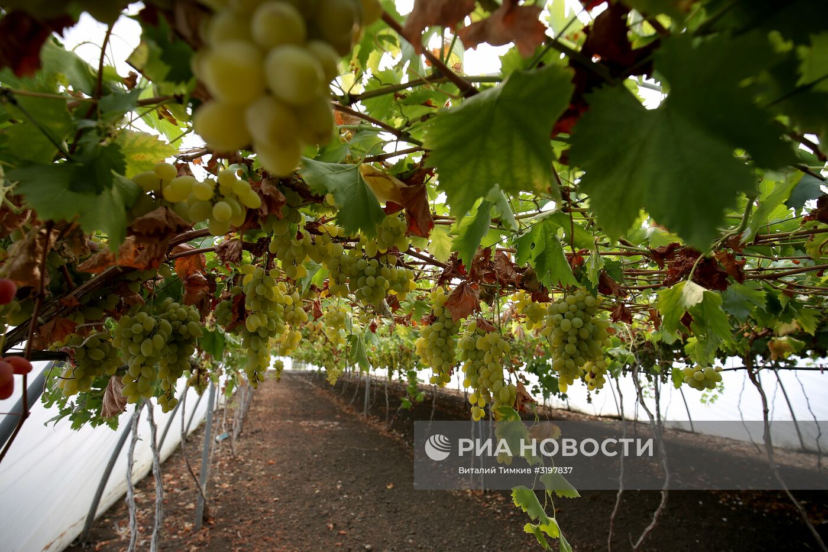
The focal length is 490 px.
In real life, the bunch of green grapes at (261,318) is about 22 centimeters long.
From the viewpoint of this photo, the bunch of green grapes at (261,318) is 94 centimeters away.
